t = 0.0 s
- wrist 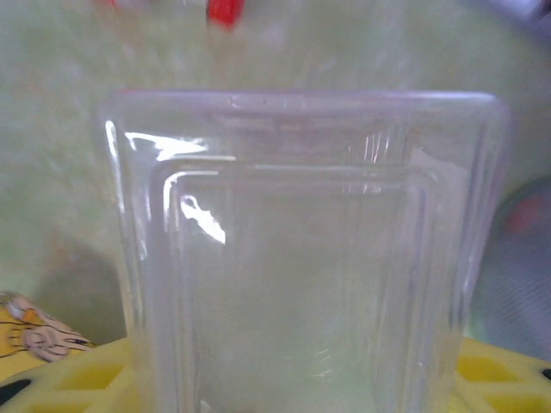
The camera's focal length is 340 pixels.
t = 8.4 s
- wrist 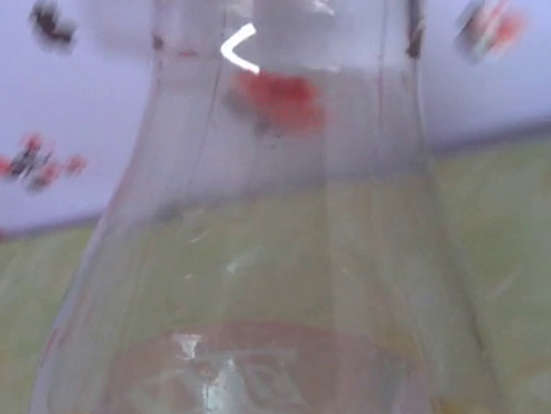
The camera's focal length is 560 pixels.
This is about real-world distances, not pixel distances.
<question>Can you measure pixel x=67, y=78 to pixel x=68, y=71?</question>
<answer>0.9 cm</answer>
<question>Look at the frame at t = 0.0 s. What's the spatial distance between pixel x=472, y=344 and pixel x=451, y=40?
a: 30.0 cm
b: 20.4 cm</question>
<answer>a</answer>
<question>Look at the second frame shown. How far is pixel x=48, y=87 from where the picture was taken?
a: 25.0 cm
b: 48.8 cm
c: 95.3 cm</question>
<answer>b</answer>
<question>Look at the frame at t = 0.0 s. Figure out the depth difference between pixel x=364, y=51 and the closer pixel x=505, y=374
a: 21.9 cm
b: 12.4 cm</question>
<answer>a</answer>
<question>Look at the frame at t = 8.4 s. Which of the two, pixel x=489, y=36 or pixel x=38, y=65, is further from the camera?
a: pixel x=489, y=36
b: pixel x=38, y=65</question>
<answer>b</answer>
